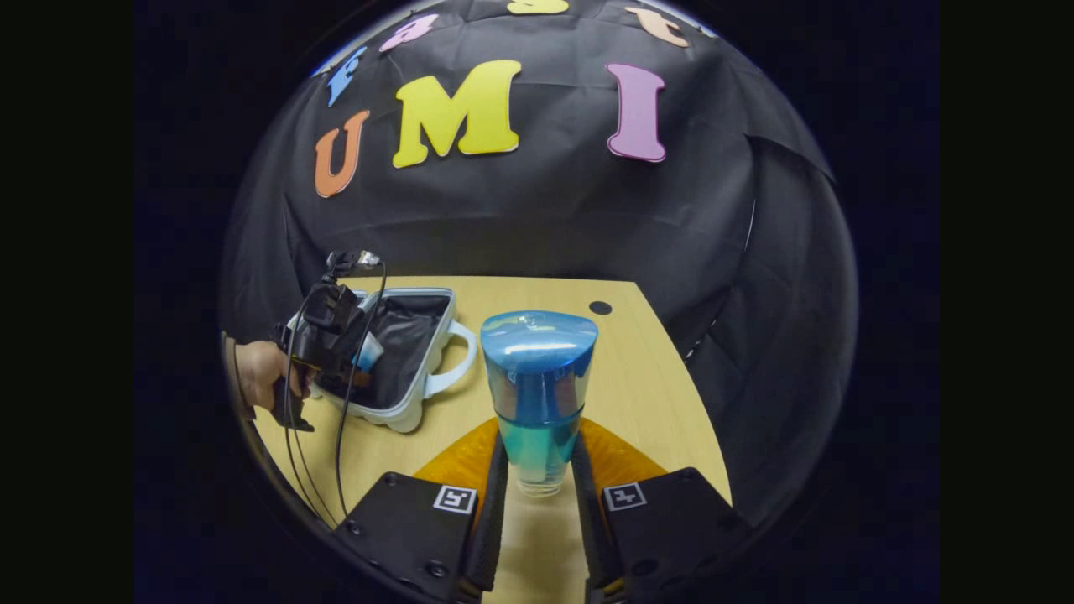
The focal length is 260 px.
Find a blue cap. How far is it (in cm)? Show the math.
Location: (539, 342)
Edge pixels: (487, 367), (588, 367)
Size in the image = 588 - 487 = 101 px
Physical size ≈ 3.4 cm
Depth = focal length · physical size / size in the image = 260 · 3.4 / 101 = 8.8 cm
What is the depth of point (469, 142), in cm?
49.7
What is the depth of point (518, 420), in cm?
9.2
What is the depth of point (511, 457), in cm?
11.2
